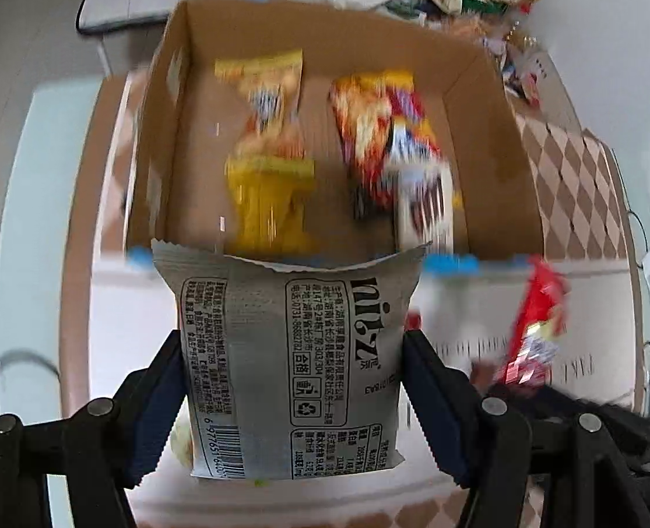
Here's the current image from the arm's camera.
Operator: Compute the norm of the vector from the spot at pixel 337,229 to the spot at pixel 359,376.
A. 81 mm B. 253 mm C. 144 mm
Robot: B
Operator: How far is the spot at pixel 460,358 from me, looking through this camera?
A. 115 mm B. 365 mm C. 650 mm D. 205 mm
Robot: B
Operator: what is distance between the spot at pixel 368,124 and the spot at pixel 460,358
A. 135 mm B. 527 mm C. 267 mm
Robot: C
Operator: Between the spot at pixel 500,232 and the spot at pixel 262,148, what's the distance?
A. 1731 mm B. 911 mm C. 479 mm D. 252 mm
Robot: D
Operator: does the spot at pixel 500,232 exceed 710 mm in distance from the camera
A. Yes B. No
Robot: B
